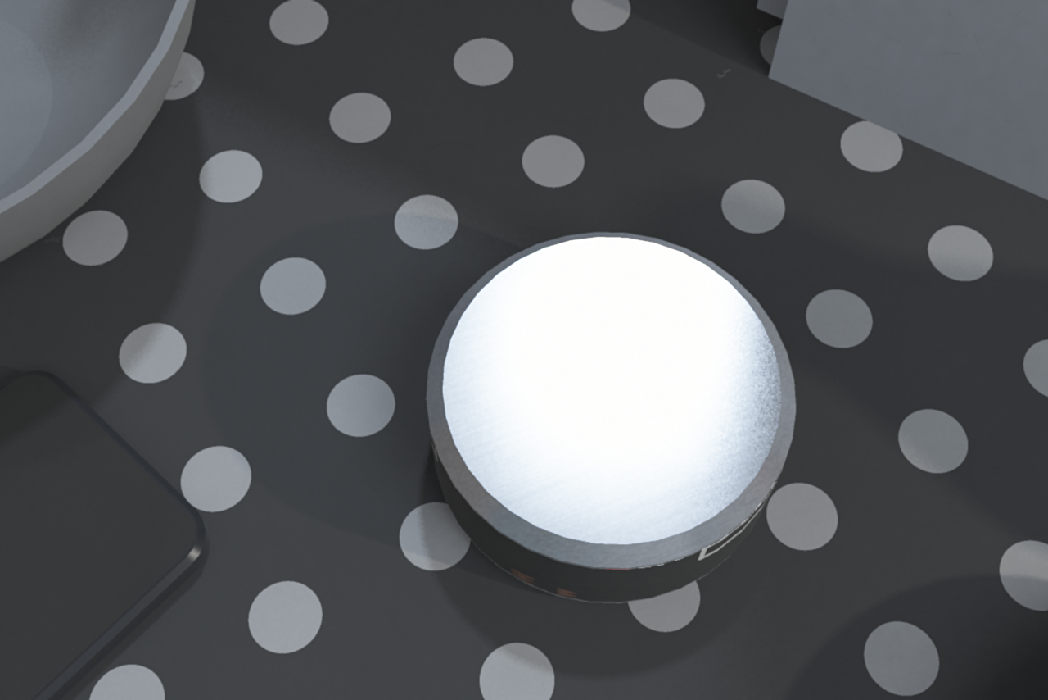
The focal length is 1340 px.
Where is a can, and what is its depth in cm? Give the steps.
Location: (608, 415)
Edges: (590, 232), (636, 600)
Apparent size = √((636 − 590)² + (600 − 232)²) = 371 px
True size ≈ 8.7 cm
Distance = focal length × true size / apparent size = 1340 × 8.7 / 371 = 31.4 cm
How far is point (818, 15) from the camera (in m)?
0.36
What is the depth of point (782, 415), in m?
0.30
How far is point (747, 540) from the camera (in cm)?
32.6
